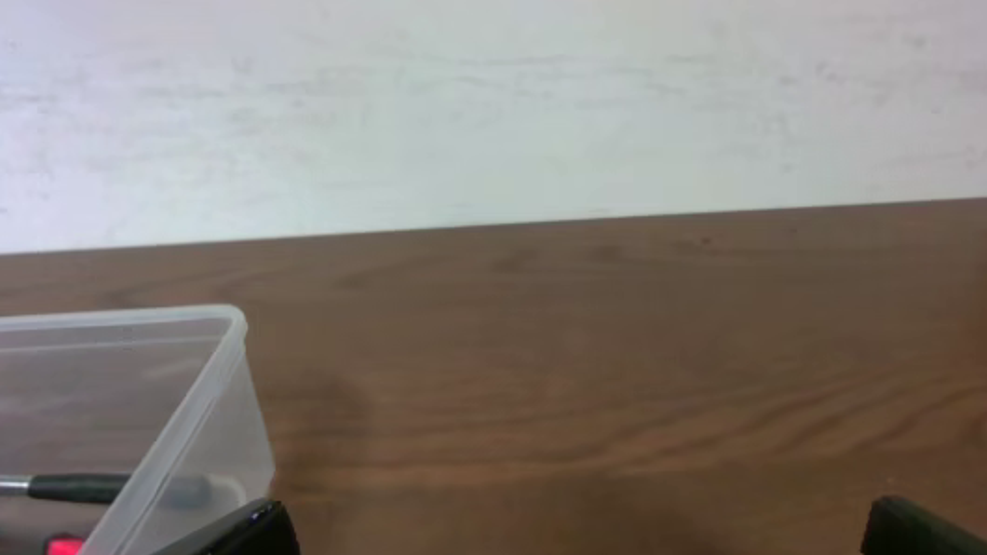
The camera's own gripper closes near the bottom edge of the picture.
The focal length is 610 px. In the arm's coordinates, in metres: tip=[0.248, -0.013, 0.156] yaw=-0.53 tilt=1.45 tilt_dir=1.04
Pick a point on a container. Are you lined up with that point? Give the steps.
Container: at (116, 392)
Where the gripper would land if lowered straight down: below the picture
Offset right in the picture: about -0.249 m
Offset up in the picture: about 0.193 m
Picture right, in the arm's axes = (cos(yaw), sin(yaw)) = (cos(-0.53), sin(-0.53)) = (0.863, -0.506)
Picture up, in the arm's axes = (-sin(yaw), cos(yaw)) = (0.506, 0.863)
Move = offset right * picture right + offset up * picture up = -0.249 * (0.863, -0.506) + 0.193 * (0.506, 0.863) = (-0.117, 0.293) m
Goal = tip + move = (0.248, -0.013) + (-0.117, 0.293) = (0.131, 0.280) m
Distance to move = sqrt((-0.117)^2 + 0.293^2) = 0.315 m
Lined up (within 0.02 m)? 0.315 >= 0.02, so no
